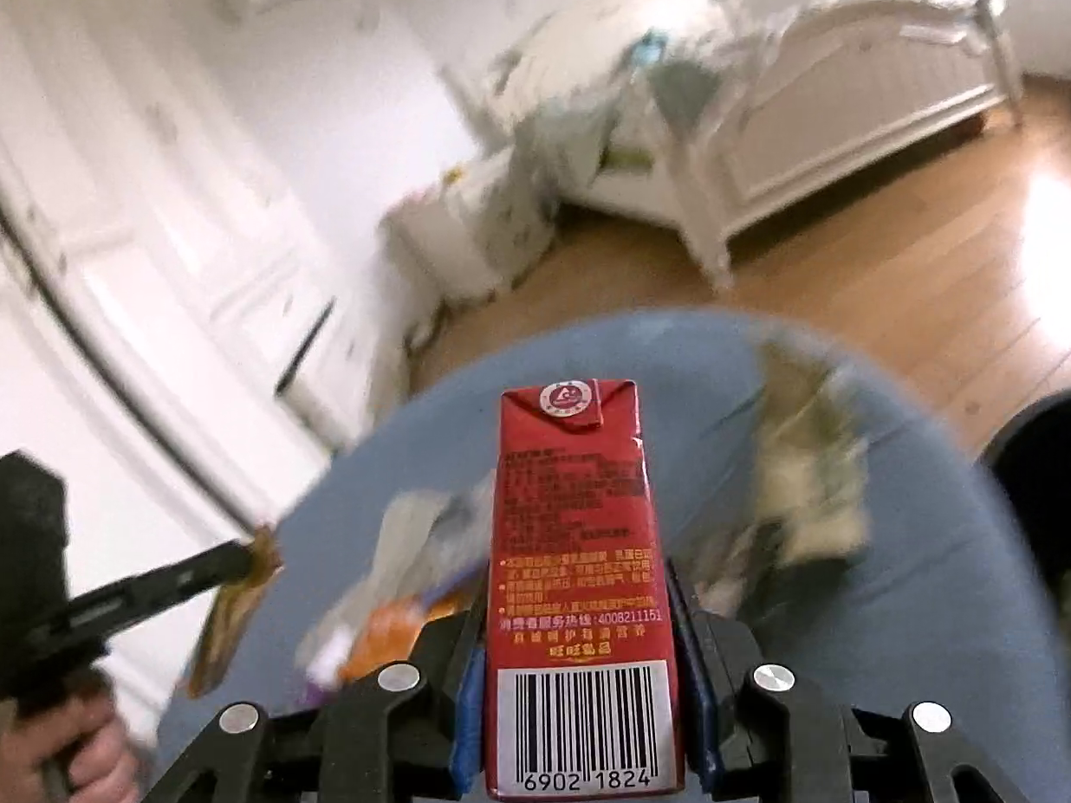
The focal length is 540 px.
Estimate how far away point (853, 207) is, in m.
1.533
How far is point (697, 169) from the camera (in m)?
1.329
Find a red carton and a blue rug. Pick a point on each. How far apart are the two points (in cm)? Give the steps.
Red carton: at (574, 566), depth ≈ 9.6 cm
Blue rug: at (876, 652), depth ≈ 15.2 cm
Offset in the image plane ≈ 11.2 cm
Depth offset = 15.2 - 9.6 = 5.6 cm
Distance = √(offset in the image plane² + depth offset²) = √(11.2² + 5.6²) = 12.5 cm
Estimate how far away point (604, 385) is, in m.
0.120
